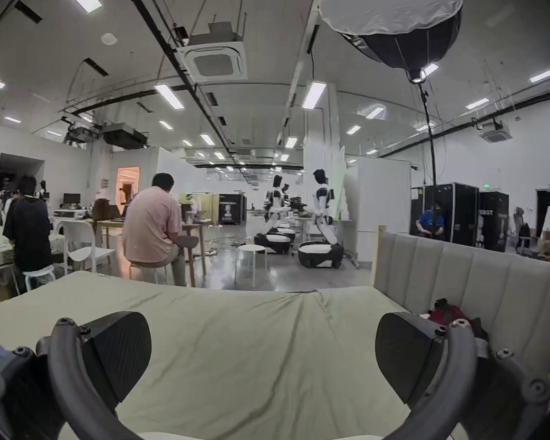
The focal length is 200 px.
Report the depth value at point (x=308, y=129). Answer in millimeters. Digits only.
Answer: 5845
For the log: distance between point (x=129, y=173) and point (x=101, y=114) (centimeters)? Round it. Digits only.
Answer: 264
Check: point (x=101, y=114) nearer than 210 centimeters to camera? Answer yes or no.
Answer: No
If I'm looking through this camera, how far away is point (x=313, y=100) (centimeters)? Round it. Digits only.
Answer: 403
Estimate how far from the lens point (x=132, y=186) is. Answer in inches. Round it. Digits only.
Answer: 231
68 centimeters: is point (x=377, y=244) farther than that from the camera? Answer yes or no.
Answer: Yes
